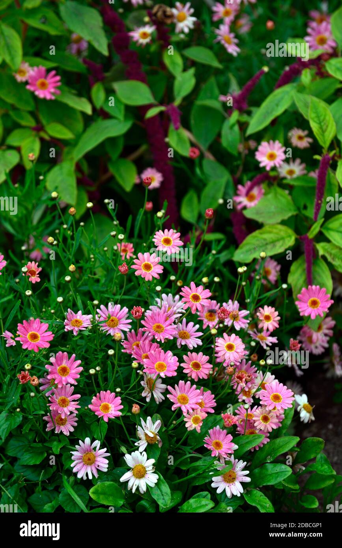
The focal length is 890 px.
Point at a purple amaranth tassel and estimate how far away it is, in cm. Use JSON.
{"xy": [321, 184], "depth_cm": 119.3}
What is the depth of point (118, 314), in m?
1.00
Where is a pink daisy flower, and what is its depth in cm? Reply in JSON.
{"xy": [89, 459], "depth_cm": 96.0}
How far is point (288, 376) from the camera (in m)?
1.34
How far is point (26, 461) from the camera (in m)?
0.99
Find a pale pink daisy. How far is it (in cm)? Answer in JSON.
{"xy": [231, 478], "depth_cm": 97.4}
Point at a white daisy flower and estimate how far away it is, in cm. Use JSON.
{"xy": [139, 472], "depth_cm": 94.9}
